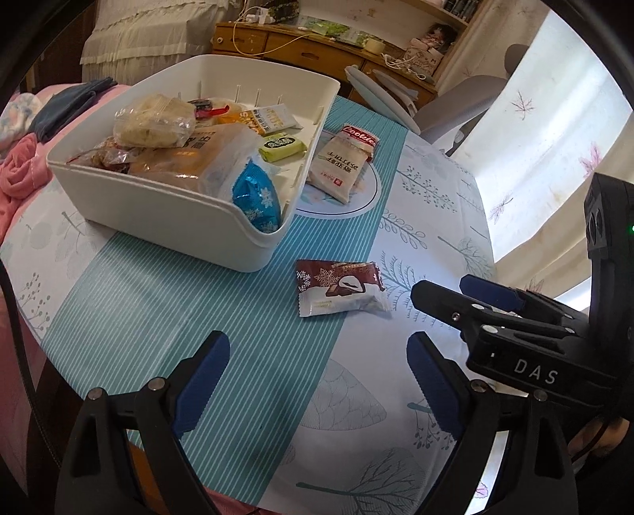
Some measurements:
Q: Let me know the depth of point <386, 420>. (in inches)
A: 6.9 in, roughly.
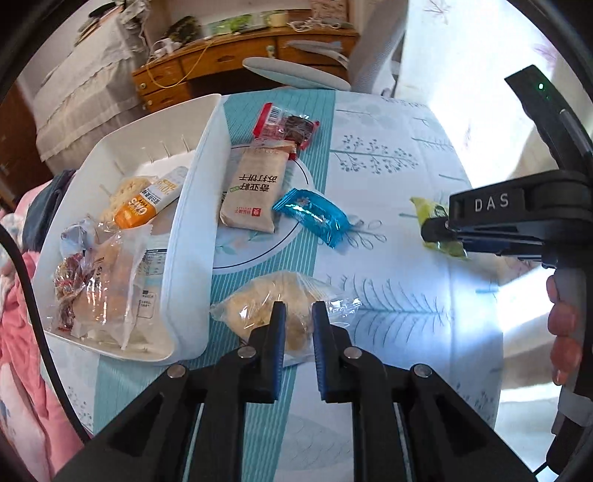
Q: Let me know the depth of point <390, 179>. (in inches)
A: 10.6 in, roughly.
